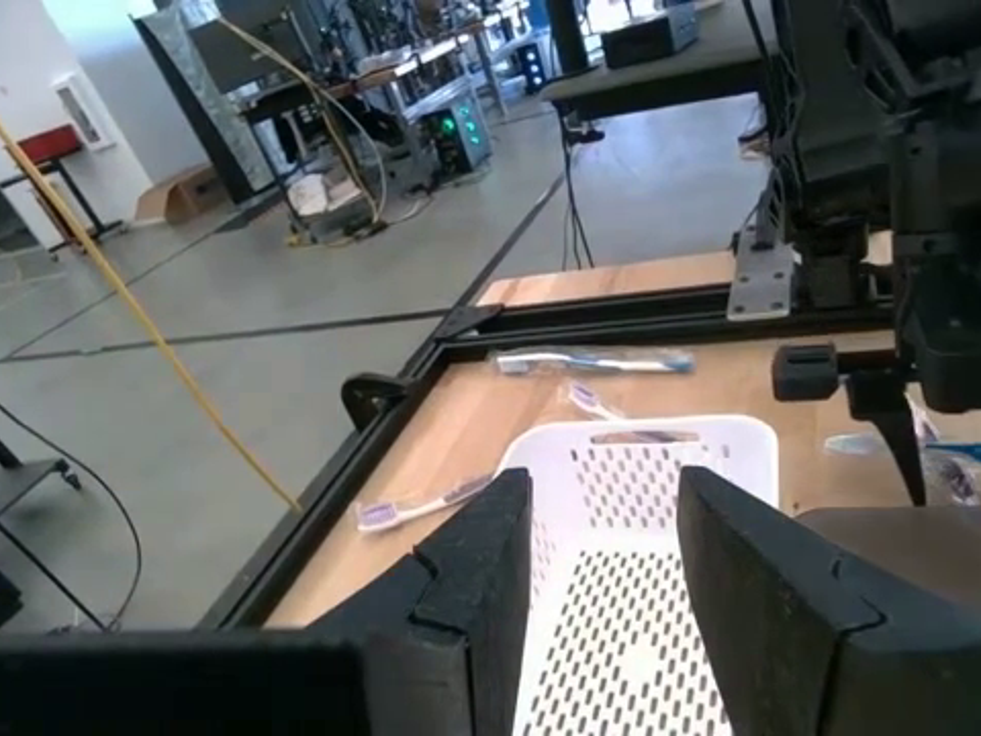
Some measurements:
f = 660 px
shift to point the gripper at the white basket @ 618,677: 2.9 cm right / 19.8 cm down
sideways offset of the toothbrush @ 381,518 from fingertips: 12.5 cm left
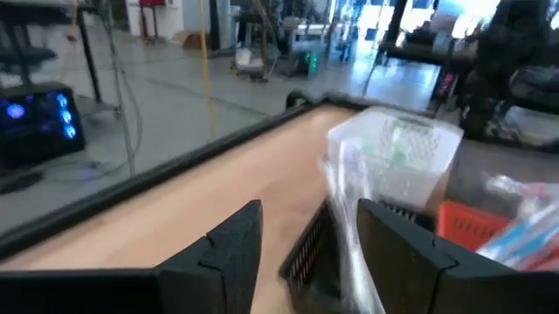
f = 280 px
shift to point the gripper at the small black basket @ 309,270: 1.5 cm right / 13.1 cm down
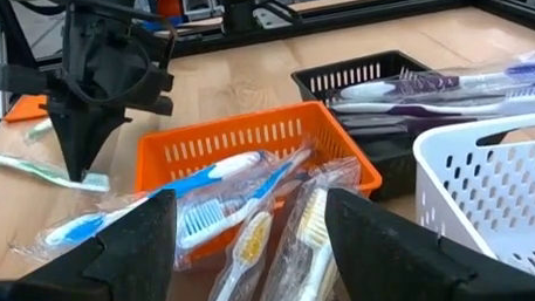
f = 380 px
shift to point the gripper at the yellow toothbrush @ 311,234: 3.4 cm right / 4.6 cm down
